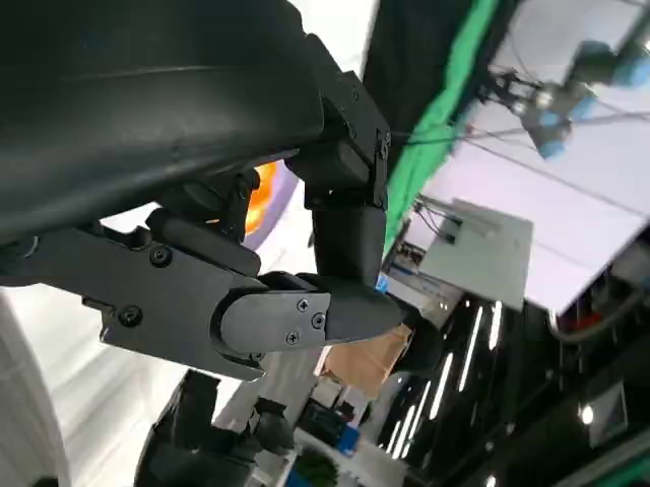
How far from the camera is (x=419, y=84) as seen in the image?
75.7cm

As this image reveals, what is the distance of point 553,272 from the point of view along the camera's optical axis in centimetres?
212.2

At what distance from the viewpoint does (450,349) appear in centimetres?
538.0

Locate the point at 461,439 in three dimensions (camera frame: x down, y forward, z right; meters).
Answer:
(2.545, 5.160, 1.704)

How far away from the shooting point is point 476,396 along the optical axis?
5.245m

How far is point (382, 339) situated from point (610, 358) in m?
2.830

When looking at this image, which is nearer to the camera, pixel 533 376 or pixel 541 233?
pixel 541 233

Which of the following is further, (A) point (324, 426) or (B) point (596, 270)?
(A) point (324, 426)

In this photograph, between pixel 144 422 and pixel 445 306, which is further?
pixel 445 306

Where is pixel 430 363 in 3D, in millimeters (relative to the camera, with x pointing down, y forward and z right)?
(668, 2238, 558)

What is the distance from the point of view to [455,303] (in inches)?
219.19

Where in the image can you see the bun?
(262, 194)

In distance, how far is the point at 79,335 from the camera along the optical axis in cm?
27.2

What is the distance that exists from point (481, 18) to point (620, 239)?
1.644 m

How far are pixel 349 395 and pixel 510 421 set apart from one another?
210.9 centimetres

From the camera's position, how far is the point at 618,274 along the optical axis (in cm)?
366.6

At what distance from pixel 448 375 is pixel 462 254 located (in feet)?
14.505

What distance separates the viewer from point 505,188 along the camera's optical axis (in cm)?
202.8
